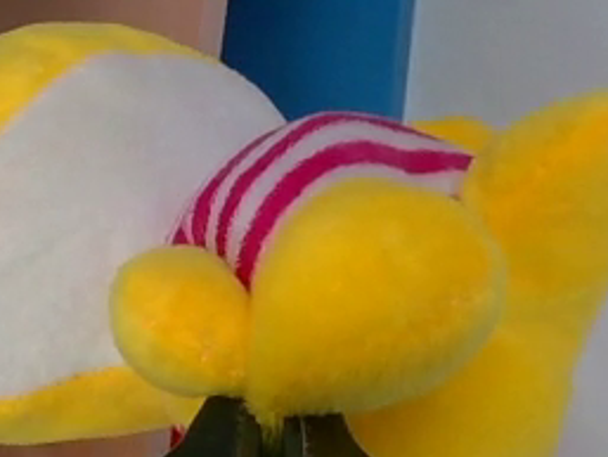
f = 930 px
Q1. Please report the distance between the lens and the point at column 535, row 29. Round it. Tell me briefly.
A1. It's roughly 40 centimetres from the lens.

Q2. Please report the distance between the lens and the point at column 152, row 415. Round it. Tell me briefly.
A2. It's roughly 16 centimetres from the lens.

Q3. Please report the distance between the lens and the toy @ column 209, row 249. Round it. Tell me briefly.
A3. It's roughly 14 centimetres from the lens.

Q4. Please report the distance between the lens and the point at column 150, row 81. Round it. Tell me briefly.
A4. It's roughly 19 centimetres from the lens.

